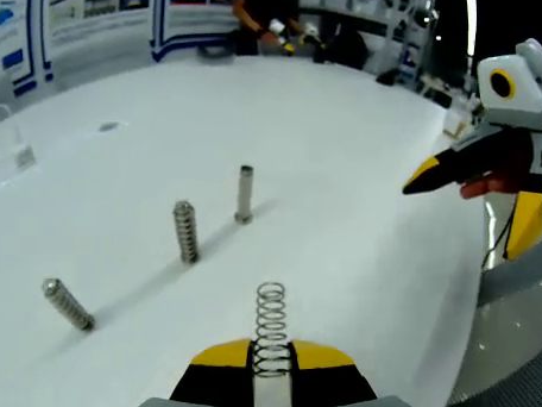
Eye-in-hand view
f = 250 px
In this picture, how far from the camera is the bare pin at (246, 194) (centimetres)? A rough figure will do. Approximately 22 cm.
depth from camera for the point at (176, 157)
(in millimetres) Approximately 320 mm.
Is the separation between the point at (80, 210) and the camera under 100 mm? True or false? False.
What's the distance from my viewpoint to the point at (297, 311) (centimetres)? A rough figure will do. Approximately 18 cm.
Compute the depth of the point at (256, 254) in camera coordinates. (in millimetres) Approximately 217 mm.
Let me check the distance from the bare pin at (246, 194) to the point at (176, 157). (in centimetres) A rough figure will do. Approximately 15 cm.
